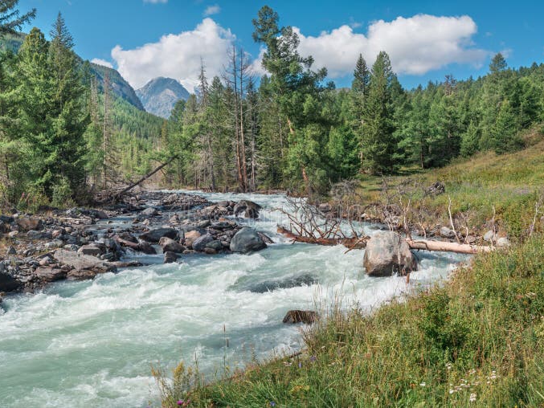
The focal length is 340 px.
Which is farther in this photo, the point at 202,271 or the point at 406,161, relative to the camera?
the point at 406,161

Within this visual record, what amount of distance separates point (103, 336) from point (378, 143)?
43347 millimetres

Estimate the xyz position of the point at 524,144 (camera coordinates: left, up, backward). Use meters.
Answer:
(-33.72, 8.02, -43.99)

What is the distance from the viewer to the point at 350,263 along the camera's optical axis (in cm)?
1215

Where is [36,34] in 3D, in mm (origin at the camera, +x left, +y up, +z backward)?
(19408, 14071, -29415)

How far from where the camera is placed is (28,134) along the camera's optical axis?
23.3 metres

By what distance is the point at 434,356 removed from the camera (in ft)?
13.8

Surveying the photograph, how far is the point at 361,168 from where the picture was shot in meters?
50.1

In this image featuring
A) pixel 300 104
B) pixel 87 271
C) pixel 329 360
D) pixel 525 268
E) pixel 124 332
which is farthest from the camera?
pixel 300 104

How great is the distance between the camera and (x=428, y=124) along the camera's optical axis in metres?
54.6

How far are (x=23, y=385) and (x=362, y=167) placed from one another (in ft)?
156

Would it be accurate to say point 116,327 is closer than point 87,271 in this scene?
Yes

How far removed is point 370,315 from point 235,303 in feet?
14.8

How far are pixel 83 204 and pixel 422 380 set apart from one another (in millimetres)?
28557

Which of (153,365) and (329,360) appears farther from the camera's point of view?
(153,365)

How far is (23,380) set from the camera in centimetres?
620

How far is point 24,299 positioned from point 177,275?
4244 mm

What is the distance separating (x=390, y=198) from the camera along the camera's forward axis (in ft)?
58.8

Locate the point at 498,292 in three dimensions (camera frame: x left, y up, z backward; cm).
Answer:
(-374, -146, -545)

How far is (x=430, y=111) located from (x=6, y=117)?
61788mm

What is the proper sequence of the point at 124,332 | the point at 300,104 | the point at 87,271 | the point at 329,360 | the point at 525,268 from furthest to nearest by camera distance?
the point at 300,104 > the point at 87,271 > the point at 124,332 > the point at 525,268 > the point at 329,360

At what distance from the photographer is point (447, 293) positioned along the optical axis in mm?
5941

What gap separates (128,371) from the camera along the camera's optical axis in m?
6.25
